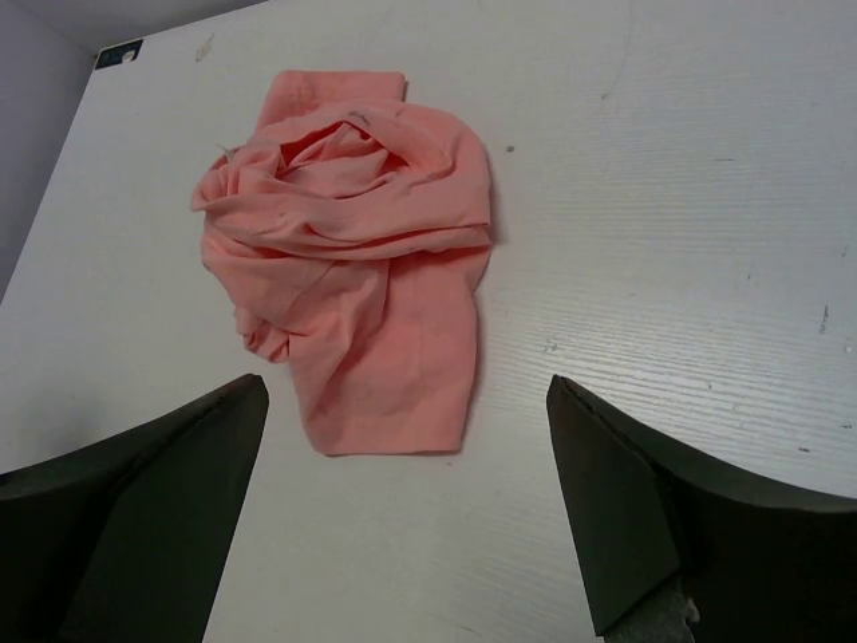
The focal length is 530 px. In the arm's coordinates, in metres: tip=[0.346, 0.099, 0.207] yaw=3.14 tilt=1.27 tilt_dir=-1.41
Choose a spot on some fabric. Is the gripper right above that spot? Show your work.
Fabric: at (346, 241)
Spot straight below the gripper: (570, 455)
Error right in the image ≈ -0.114 m
Error up in the image ≈ 0.132 m
Image right, in the arm's axes = (cos(yaw), sin(yaw)) = (cos(3.14), sin(3.14)) = (-1.000, 0.002)
Image up, in the arm's axes = (-sin(yaw), cos(yaw)) = (-0.002, -1.000)
Move = error right · image right + error up · image up = -0.114 · (-1.000, 0.002) + 0.132 · (-0.002, -1.000) = (0.114, -0.132) m
Goal = tip + move = (0.346, 0.099) + (0.114, -0.132) = (0.460, -0.033) m
Length of the move = √(0.114² + (-0.132)²) = 0.174 m
Lined up (within 0.02 m)? 0.174 ≥ 0.02, so no
